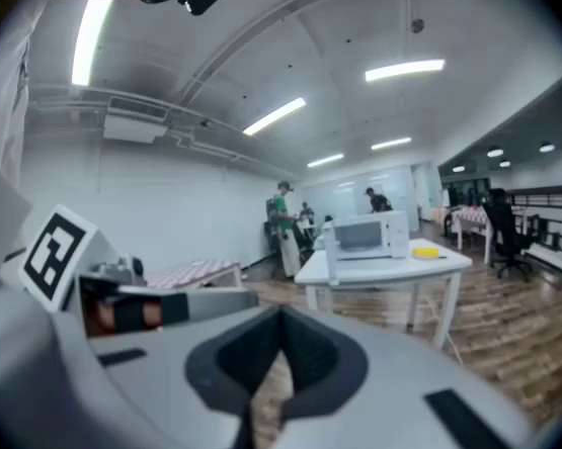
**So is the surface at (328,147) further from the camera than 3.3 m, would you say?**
Yes

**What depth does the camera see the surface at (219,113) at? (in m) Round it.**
2.9 m

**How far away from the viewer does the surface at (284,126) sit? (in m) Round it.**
4.0 m

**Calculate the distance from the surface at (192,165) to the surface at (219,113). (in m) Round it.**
1.3 m

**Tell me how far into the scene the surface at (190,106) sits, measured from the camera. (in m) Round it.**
2.4 m

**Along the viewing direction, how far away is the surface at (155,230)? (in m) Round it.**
2.2 m

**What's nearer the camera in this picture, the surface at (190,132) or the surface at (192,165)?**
The surface at (190,132)

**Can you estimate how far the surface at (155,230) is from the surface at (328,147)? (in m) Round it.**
6.0 m

